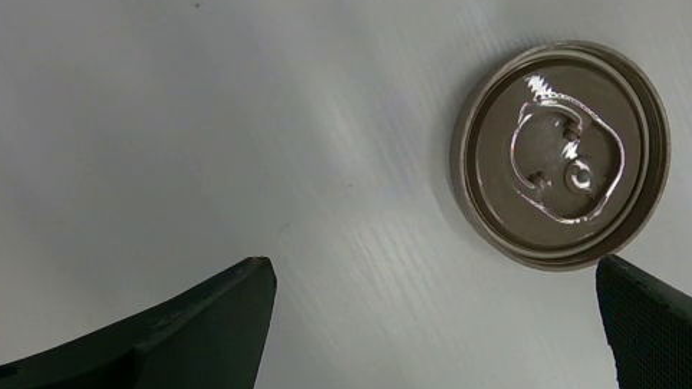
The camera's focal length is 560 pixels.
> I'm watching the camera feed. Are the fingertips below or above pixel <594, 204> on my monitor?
Below
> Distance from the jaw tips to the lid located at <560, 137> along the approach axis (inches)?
5.2 inches
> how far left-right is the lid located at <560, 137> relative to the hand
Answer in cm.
Right 6.7 centimeters
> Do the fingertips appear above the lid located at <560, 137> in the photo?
No
